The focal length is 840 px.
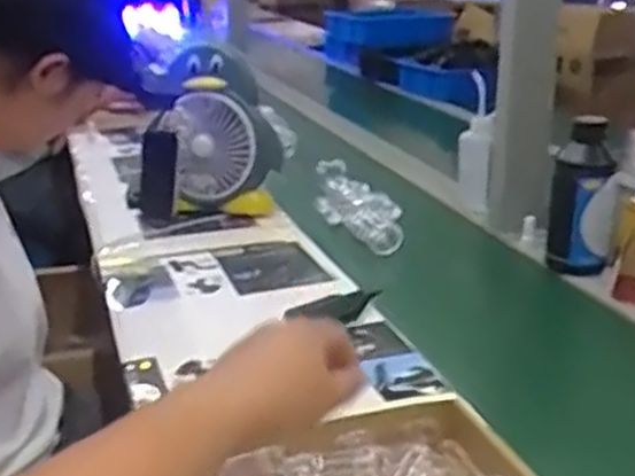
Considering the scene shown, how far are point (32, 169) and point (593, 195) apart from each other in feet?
4.721

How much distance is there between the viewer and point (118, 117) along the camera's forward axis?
7.248 feet

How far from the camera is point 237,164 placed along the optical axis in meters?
1.453

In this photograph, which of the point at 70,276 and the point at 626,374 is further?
the point at 70,276

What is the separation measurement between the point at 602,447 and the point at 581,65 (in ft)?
5.582

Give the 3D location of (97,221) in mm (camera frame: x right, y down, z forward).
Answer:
(-381, -28, 1446)

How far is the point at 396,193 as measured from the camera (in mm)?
1451

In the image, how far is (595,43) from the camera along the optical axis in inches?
99.15

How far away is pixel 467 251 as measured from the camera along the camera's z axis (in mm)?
1307

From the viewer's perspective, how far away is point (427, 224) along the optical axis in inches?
53.28

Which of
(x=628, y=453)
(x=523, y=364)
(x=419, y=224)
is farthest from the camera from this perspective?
(x=419, y=224)

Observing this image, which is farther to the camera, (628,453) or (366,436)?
(628,453)

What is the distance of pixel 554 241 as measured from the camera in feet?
3.929

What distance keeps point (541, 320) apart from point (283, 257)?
385 mm

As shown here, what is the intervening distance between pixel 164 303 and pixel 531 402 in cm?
52.0

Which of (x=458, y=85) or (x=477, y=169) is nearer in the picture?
(x=477, y=169)

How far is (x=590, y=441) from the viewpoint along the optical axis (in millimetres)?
1100

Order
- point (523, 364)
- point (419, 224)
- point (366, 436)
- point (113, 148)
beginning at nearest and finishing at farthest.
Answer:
point (366, 436) < point (523, 364) < point (419, 224) < point (113, 148)

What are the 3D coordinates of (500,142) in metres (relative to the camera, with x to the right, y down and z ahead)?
(0.290, -0.152, 1.356)

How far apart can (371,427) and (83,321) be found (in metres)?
1.047

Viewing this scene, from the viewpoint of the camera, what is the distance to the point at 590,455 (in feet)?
3.594

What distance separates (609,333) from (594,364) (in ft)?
0.149

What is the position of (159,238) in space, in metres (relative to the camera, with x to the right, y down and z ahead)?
(-0.262, 0.000, 1.383)
